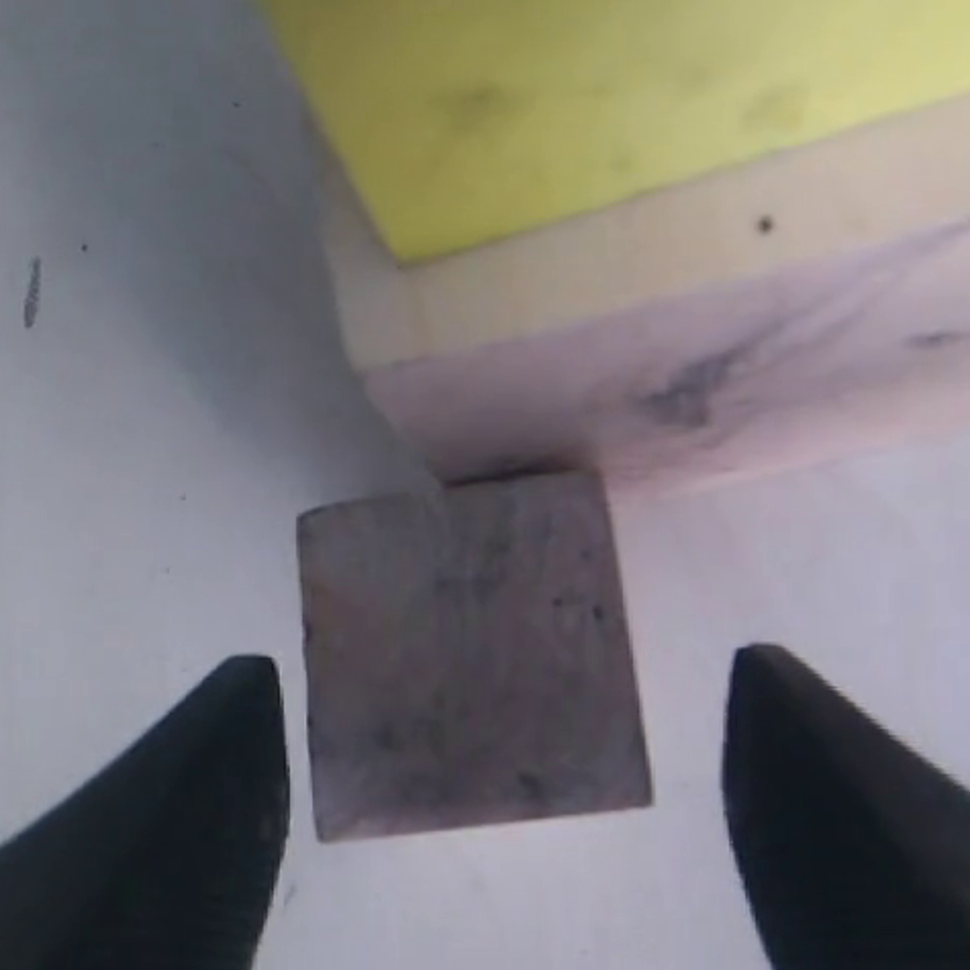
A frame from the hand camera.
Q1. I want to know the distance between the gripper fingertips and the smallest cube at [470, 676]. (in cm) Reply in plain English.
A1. The gap between the jaw tips and the smallest cube at [470, 676] is about 0.9 cm.

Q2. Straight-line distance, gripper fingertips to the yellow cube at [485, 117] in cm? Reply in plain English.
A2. The distance separating the yellow cube at [485, 117] from the fingertips is 7.5 cm.

